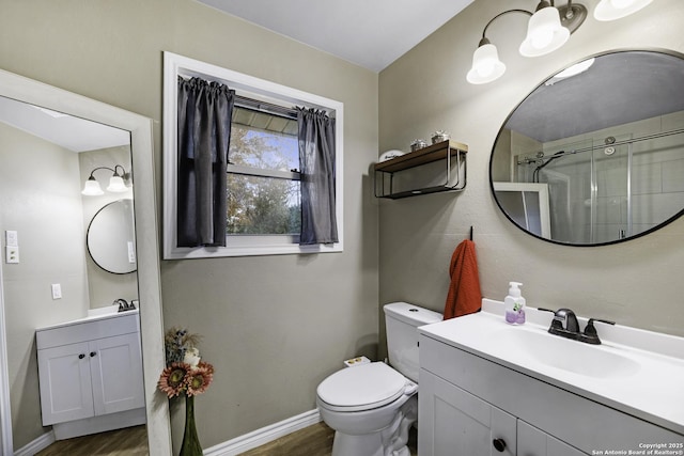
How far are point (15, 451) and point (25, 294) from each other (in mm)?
535

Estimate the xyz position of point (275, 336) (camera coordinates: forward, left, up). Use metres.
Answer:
(1.66, 0.42, -0.68)

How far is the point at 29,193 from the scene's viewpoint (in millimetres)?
980

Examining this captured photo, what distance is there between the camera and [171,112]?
1368mm

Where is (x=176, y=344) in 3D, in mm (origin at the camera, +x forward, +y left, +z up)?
(1348, 840, -593)

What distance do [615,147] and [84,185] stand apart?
2.09 meters

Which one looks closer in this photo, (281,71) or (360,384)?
(360,384)

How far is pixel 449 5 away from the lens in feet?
4.77

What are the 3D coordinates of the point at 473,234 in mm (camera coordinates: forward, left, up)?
(1426, -710, -35)

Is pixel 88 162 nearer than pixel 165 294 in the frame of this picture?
Yes

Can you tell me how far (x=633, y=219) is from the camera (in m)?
0.94

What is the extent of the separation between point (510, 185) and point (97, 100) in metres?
1.96

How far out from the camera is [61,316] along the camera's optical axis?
1024 mm

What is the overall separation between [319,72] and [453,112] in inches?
37.3

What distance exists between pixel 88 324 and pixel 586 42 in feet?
7.58

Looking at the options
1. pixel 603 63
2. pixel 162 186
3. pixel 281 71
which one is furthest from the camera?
pixel 281 71

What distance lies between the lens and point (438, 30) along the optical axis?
5.28 feet

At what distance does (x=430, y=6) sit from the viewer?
146 cm

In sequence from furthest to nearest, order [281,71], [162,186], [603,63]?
[281,71] > [162,186] > [603,63]

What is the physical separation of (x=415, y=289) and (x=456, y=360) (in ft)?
2.57

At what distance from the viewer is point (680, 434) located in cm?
55

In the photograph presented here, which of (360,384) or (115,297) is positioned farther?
(360,384)

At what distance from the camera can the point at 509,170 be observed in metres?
1.28
